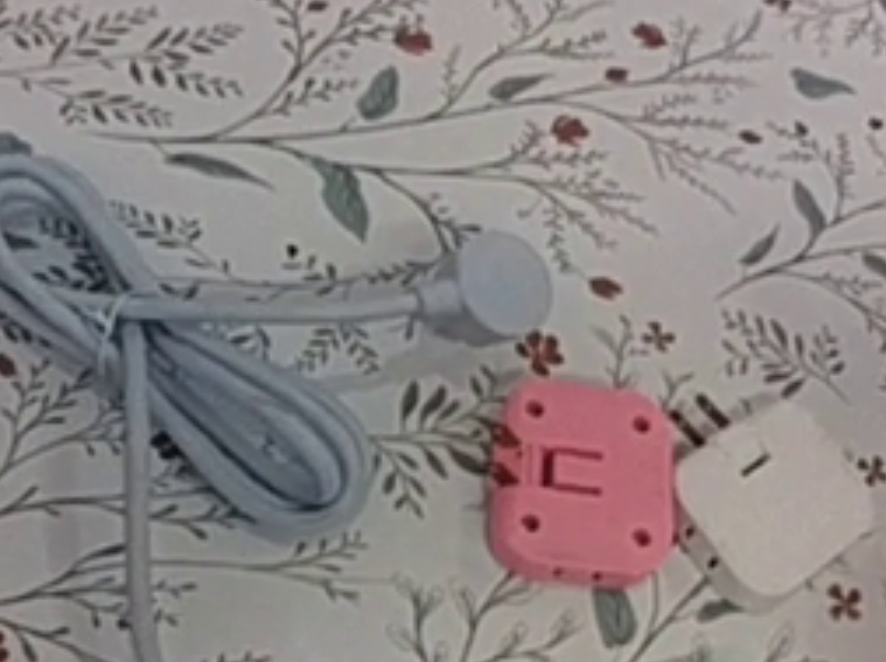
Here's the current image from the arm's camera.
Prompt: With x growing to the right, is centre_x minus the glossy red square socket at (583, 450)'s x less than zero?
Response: yes

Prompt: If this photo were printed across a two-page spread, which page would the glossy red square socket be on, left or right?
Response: right

